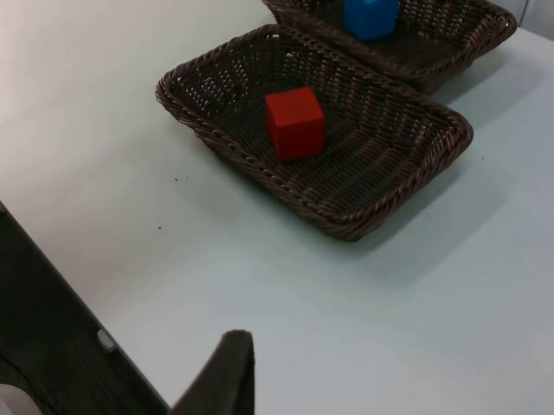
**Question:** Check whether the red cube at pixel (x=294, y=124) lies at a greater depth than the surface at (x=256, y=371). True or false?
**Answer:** true

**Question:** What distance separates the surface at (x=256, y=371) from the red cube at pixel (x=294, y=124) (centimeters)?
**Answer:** 24 cm or so.

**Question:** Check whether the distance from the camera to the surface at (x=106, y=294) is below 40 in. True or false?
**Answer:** true

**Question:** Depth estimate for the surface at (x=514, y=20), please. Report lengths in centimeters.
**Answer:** It's roughly 62 cm from the lens.

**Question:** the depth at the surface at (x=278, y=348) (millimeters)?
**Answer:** Depth: 421 mm.

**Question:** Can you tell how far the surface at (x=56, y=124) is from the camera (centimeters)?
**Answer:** I'd say 61 cm.

